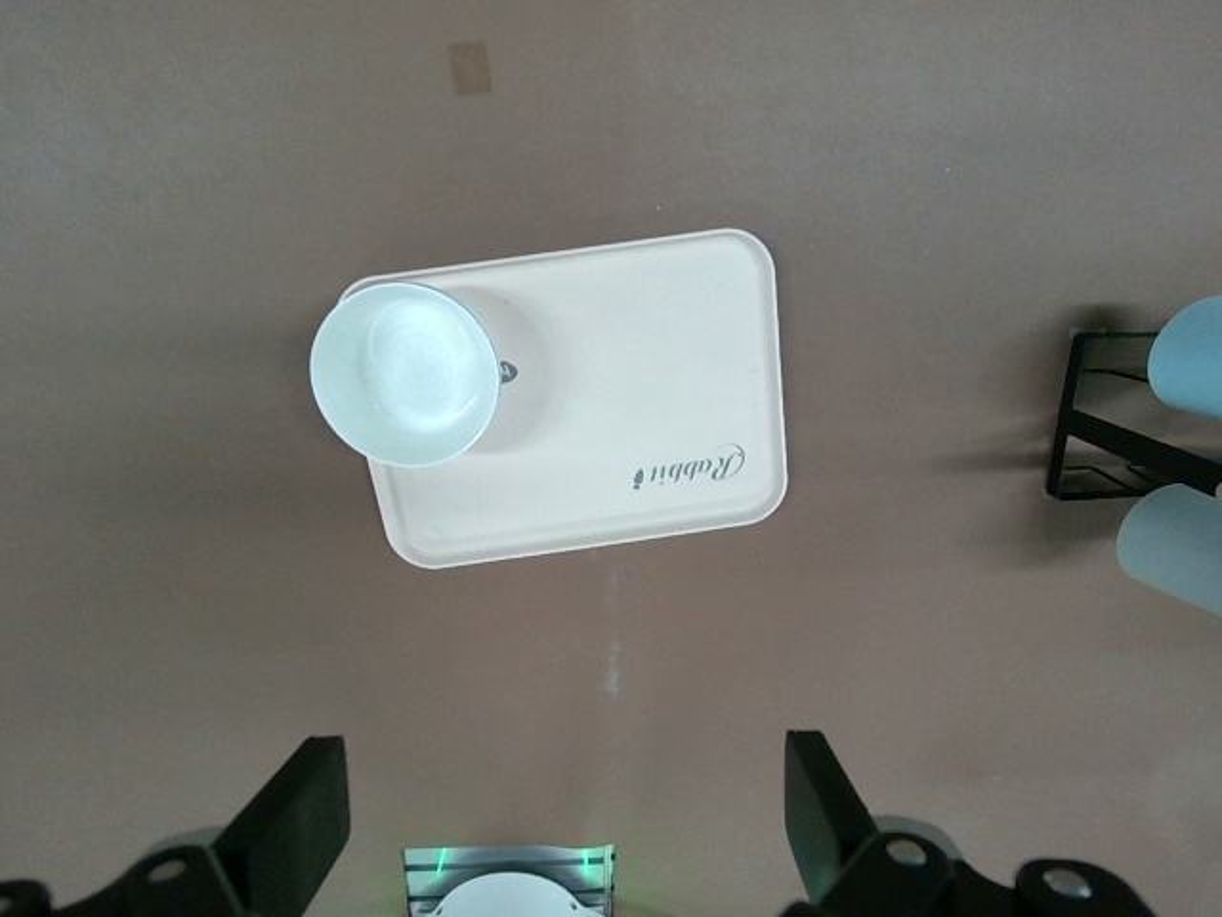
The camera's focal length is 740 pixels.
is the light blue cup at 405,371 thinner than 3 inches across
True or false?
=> False
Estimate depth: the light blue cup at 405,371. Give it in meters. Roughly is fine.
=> 0.51
